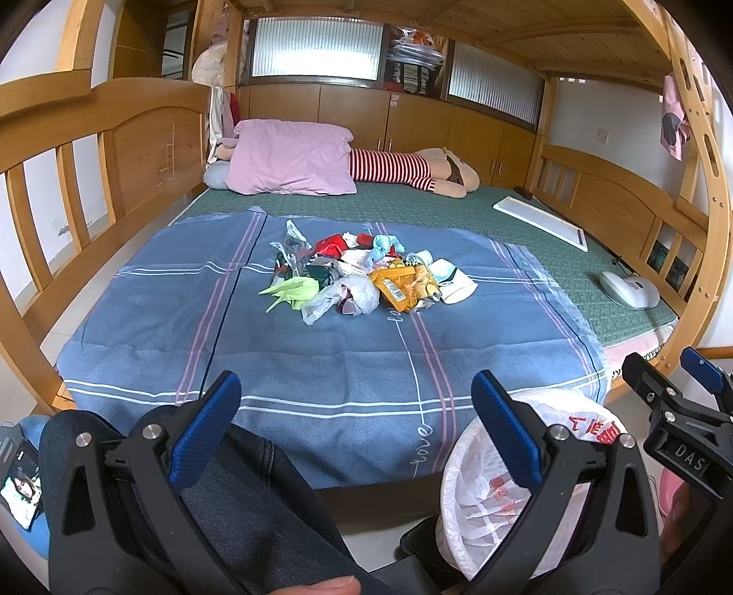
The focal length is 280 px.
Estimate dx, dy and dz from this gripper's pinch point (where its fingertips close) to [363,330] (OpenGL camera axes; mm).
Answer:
(14, -20, -304)

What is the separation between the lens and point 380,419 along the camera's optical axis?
1.043ft

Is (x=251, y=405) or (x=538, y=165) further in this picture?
(x=538, y=165)

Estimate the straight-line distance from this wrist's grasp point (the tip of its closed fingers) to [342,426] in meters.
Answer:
0.215

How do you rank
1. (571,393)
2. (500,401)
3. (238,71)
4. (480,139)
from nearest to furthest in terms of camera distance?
1. (500,401)
2. (571,393)
3. (238,71)
4. (480,139)

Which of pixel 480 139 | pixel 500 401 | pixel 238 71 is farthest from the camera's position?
pixel 480 139

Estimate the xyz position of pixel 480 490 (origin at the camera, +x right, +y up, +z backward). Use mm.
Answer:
(150, -234, -251)

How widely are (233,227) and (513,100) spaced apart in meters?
1.848

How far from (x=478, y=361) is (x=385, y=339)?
151 millimetres

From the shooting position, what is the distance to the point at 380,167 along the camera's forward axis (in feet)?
3.792

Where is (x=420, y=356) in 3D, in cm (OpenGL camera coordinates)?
(9.6, -9.0, -39.8)

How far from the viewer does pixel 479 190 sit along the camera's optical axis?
1383mm

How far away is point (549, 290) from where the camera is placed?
1.946 ft

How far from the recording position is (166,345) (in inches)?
13.76

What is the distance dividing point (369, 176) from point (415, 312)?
2.883 feet

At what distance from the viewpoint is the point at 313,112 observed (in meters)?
1.274

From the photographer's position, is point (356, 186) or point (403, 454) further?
point (356, 186)

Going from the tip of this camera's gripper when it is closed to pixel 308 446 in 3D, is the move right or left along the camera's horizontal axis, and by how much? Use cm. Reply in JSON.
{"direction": "left", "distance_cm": 5.5}

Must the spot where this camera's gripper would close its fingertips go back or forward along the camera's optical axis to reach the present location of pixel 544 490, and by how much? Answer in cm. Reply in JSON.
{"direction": "back", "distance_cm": 8.6}

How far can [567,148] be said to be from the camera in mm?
1166

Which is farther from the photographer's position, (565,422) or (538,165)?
(538,165)

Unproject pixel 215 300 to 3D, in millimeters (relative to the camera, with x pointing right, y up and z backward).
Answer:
(-242, -10, -448)

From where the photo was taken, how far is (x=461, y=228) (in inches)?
34.05

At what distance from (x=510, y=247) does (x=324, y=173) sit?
2.263 feet

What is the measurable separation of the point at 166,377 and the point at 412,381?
0.335 meters

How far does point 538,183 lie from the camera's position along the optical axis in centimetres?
152.6

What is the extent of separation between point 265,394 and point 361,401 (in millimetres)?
118
